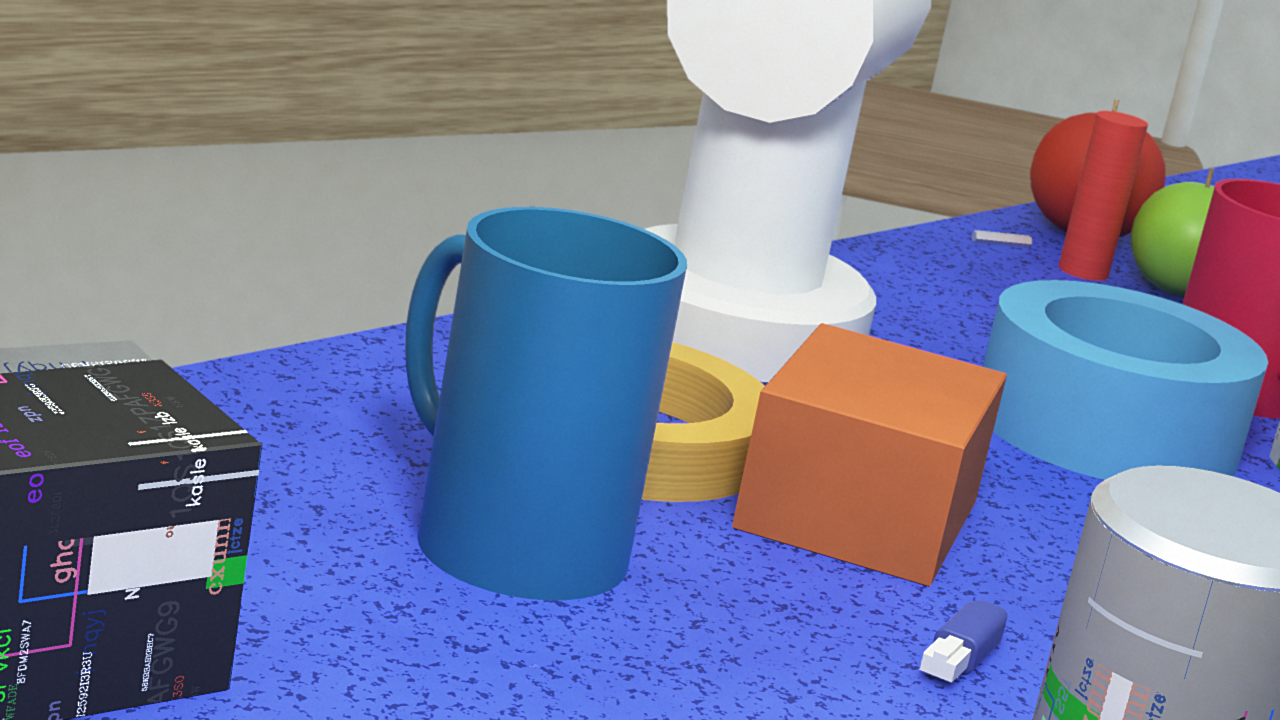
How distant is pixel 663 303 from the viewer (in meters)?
0.787

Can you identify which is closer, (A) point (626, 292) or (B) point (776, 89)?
(A) point (626, 292)

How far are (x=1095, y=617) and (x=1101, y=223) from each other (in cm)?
60.3

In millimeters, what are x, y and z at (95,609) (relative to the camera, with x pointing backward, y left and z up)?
(-676, 151, -69)

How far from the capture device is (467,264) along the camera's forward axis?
0.791 meters

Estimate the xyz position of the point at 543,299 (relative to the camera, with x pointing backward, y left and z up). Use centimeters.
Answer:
(-77.1, 3.1, 1.9)

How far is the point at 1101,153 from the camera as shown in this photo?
1.244 m

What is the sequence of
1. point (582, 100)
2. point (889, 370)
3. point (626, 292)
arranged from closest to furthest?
point (626, 292) < point (889, 370) < point (582, 100)

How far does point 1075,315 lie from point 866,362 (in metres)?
0.191

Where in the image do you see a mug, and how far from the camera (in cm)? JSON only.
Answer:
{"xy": [542, 397], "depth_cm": 78.2}

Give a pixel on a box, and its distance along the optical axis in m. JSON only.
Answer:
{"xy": [869, 452], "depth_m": 0.864}

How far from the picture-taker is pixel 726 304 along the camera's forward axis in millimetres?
1018

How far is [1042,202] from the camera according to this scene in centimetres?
132.5

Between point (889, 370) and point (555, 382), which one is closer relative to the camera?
point (555, 382)

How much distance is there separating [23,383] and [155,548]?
6.4 cm

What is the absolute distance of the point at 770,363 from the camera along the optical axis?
40.31 inches

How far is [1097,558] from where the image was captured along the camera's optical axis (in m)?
0.678

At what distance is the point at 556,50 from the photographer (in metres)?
4.058

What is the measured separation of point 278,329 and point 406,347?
7.245ft
